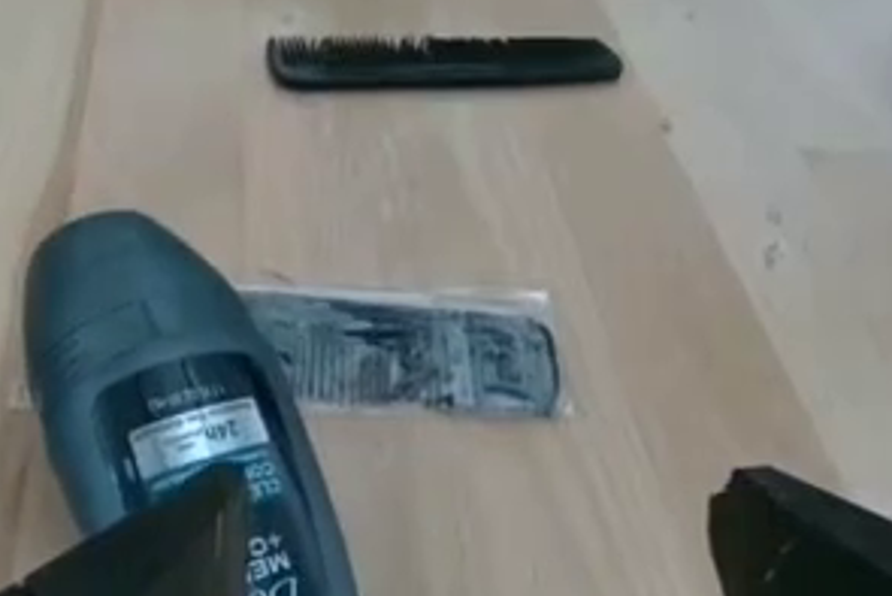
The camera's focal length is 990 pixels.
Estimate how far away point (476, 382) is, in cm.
24.2
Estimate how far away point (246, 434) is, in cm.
17.2
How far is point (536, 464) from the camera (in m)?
0.228
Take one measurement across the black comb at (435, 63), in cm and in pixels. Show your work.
True size ~ 12.6 cm
Endpoints: (267, 63), (621, 63)
Apparent size = 621 - 267 = 354 px
